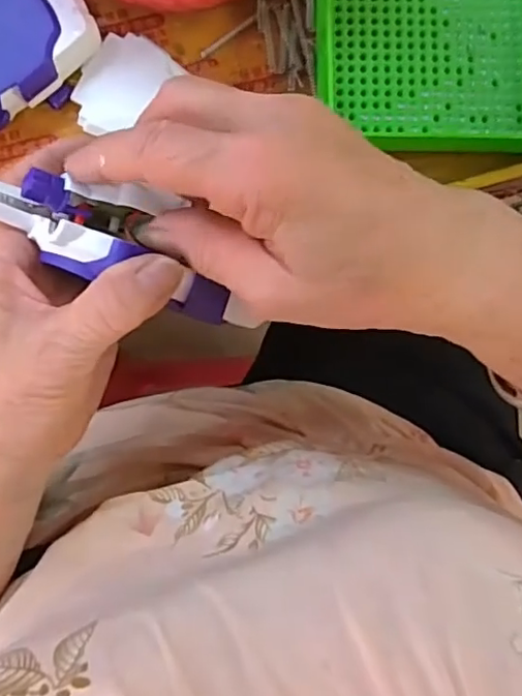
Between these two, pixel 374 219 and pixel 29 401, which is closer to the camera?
pixel 374 219

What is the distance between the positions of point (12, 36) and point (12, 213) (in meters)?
0.11

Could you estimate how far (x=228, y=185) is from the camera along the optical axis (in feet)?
0.62

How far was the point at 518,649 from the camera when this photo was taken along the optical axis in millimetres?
203

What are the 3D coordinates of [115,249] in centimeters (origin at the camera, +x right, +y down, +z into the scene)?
(-5.6, -3.8, 23.1)

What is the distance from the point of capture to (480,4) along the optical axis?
347mm

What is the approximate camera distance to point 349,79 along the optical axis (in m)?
0.34

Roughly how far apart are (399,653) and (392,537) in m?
0.04

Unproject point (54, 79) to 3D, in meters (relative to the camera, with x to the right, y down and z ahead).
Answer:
(-0.108, -0.140, 0.302)

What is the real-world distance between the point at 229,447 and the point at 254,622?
13.5 centimetres

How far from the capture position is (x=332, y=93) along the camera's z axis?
0.34 metres

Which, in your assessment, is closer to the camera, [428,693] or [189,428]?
[428,693]

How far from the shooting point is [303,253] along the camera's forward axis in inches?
7.79

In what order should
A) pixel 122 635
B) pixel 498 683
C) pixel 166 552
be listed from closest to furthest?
pixel 498 683 → pixel 122 635 → pixel 166 552

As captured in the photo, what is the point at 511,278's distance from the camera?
21.3cm

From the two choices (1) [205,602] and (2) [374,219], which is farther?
(1) [205,602]

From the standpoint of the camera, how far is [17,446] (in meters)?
0.24

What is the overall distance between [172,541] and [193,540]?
10mm

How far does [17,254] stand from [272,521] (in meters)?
0.16

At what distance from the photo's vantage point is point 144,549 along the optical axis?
0.29 meters

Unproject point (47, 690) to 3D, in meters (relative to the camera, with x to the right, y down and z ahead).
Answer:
(-0.069, 0.107, 0.210)

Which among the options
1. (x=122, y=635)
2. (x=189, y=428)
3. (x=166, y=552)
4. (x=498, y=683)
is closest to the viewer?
(x=498, y=683)

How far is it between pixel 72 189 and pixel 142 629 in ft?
0.52
